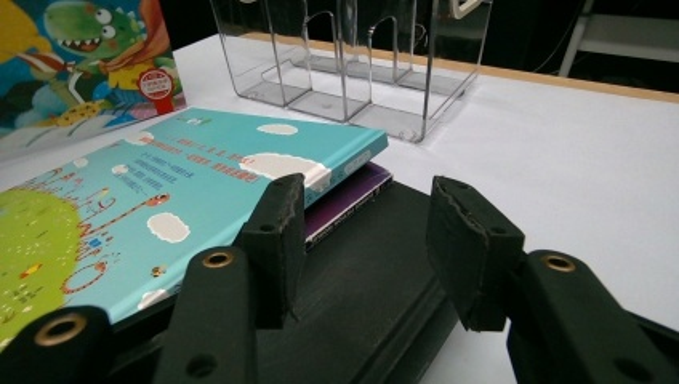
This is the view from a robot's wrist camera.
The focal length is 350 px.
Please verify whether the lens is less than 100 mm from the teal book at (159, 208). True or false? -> false
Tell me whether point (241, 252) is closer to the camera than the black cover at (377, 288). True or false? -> true
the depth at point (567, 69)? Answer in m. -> 1.530
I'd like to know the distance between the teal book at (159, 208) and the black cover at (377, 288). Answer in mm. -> 119
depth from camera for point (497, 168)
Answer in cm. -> 27.0
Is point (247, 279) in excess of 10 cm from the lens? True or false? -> false
